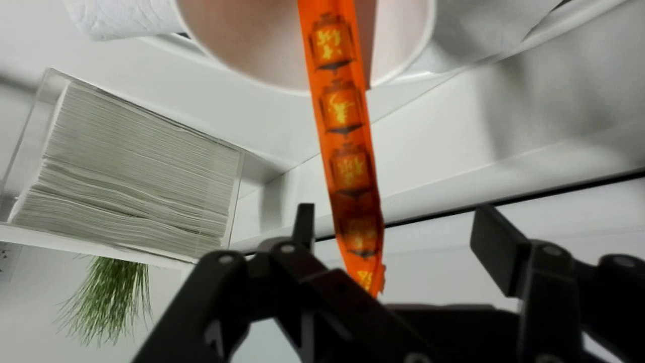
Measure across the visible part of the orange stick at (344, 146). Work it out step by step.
True span ≈ 2.2 cm
Endpoints: (321, 150), (371, 143)
Apparent span = √((371 − 321)² + (150 − 143)²) = 50 px
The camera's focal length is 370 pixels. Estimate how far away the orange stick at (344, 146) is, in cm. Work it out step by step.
Distance from the camera = focal length × true span / apparent span = 370 × 2.2 / 50 = 16.3 cm
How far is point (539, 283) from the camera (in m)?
0.10
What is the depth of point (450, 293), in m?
0.40
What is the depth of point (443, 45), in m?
0.27
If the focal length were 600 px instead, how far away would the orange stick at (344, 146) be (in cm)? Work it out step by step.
Distance from the camera = focal length × true span / apparent span = 600 × 2.2 / 50 = 26.4 cm
